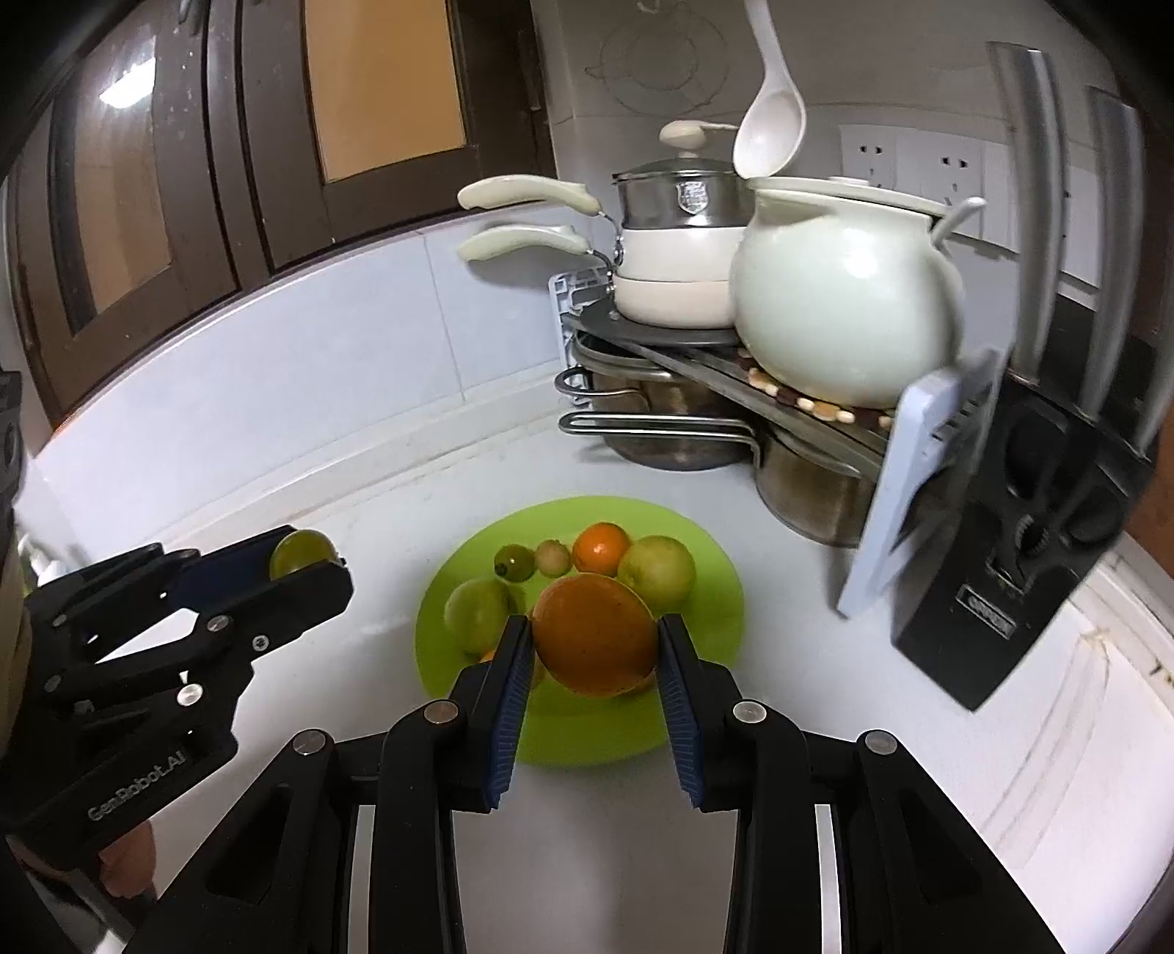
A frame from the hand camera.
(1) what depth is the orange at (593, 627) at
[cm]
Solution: 10.6
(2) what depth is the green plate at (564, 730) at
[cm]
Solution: 23.0
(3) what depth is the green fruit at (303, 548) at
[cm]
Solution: 13.1
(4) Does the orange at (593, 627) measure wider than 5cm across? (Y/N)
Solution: N
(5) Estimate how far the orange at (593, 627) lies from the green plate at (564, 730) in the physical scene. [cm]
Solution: 15.7
